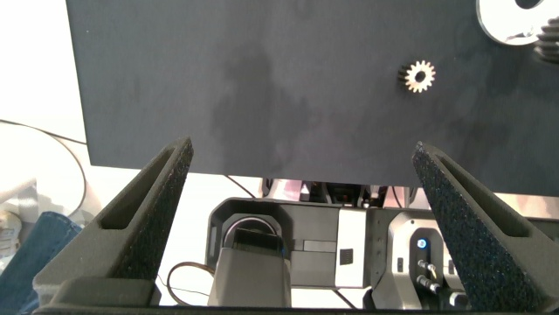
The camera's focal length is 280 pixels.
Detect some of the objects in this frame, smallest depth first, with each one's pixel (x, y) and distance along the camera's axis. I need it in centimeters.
1. white disc: [507, 23], 37.8 cm
2. small metal gear: [418, 76], 39.0 cm
3. blue cloth: [51, 232], 104.5 cm
4. white disc: [26, 153], 119.3 cm

